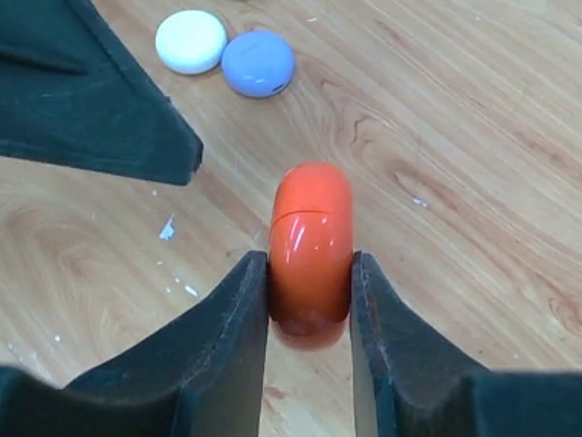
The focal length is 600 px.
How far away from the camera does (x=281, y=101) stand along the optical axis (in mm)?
410

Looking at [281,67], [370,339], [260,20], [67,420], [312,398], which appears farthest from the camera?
[260,20]

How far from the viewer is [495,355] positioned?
13.32 inches

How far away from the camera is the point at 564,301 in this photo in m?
0.349

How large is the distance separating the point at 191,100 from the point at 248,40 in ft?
0.186

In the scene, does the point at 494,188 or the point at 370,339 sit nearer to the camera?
the point at 370,339

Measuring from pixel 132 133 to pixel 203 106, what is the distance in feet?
0.879

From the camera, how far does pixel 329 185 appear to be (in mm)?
146

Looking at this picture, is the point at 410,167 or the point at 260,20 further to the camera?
the point at 260,20

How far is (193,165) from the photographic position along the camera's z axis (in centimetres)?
15.5

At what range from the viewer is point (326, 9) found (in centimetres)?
44.2

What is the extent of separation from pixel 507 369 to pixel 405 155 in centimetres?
14.8

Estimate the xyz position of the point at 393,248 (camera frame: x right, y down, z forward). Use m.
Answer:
(0.064, 0.018, 0.366)

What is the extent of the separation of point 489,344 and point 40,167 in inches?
11.93

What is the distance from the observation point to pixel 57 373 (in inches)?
13.58

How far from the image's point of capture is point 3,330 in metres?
0.356

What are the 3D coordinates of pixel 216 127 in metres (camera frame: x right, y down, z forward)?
(-0.050, -0.062, 0.404)

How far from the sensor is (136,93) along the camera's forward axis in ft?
0.488

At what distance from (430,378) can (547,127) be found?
369 mm

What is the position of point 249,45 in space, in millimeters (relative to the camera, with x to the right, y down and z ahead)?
(-28, -119, 406)

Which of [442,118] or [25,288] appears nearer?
[25,288]

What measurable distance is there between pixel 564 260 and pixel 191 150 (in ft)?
0.940

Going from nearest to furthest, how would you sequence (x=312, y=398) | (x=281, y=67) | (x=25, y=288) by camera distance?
(x=312, y=398) < (x=25, y=288) < (x=281, y=67)
